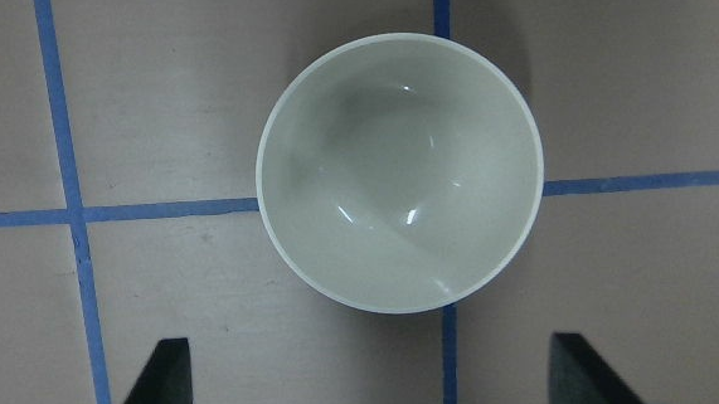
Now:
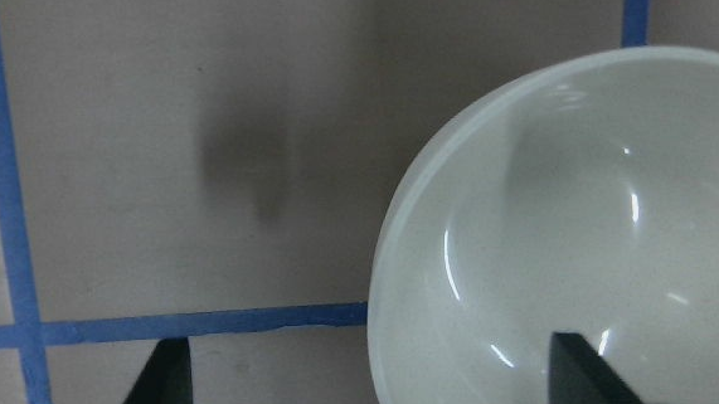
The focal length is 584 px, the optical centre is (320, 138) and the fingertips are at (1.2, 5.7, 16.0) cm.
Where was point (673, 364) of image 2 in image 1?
[449, 220]
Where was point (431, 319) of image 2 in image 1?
[306, 202]
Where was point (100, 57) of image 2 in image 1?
[113, 42]
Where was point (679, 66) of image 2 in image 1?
[419, 40]
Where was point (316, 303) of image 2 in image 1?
[251, 197]
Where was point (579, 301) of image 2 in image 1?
[399, 188]
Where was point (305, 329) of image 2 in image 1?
[245, 213]
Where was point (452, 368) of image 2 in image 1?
[321, 229]
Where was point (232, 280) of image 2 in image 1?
[198, 181]
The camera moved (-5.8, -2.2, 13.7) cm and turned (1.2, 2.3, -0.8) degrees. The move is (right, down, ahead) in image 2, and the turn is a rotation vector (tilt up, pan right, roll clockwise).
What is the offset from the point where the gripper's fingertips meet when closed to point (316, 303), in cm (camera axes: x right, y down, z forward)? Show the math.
Same point in image 1: (251, 197)
Lens distortion: small
Corrected for the turn = (251, 197) rotated by (-1.2, -2.3, 0.8) degrees = (226, 209)
Parallax in y = 209 - 303 = -94 px
Pixels from centre = 209 - 138 = 71 px
Depth = (focal length * move down - pixels from centre * move ahead) / parallax = (584 * (-2.2) - 71 * 13.7) / (-94) = (-1284.8 - 972.7) / (-94) = -2257.5 / (-94) = 24.0 cm
Right of the camera = (x - centre x) * depth / focal length = (316 - 320) * 24.0 / 584 = -0.2 cm
Down from the camera = (y - centre y) * depth / focal length = (303 - 138) * 24.0 / 584 = 6.8 cm
Offset = (right, down, depth) - fingertips = (-0.2, 6.8, 24.0) - (1.2, 5.7, 16.0) = (-1.4, 1.1, 8.0) cm
Between the fingers? no
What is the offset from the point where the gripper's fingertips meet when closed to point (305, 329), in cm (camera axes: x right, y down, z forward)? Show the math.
Same point in image 1: (245, 213)
Lens distortion: small
Corrected for the turn = (245, 213) rotated by (-1.2, -2.3, 0.8) degrees = (220, 225)
Parallax in y = 225 - 329 = -104 px
Pixels from centre = 225 - 138 = 87 px
Depth = (focal length * move down - pixels from centre * move ahead) / parallax = (584 * (-2.2) - 87 * 13.7) / (-104) = (-1284.8 - 1191.9) / (-104) = -2476.7 / (-104) = 23.8 cm
Right of the camera = (x - centre x) * depth / focal length = (305 - 320) * 23.8 / 584 = -0.6 cm
Down from the camera = (y - centre y) * depth / focal length = (329 - 138) * 23.8 / 584 = 7.8 cm
Offset = (right, down, depth) - fingertips = (-0.6, 7.8, 23.8) - (1.2, 5.7, 16.0) = (-1.8, 2.1, 7.8) cm
Between the fingers? no
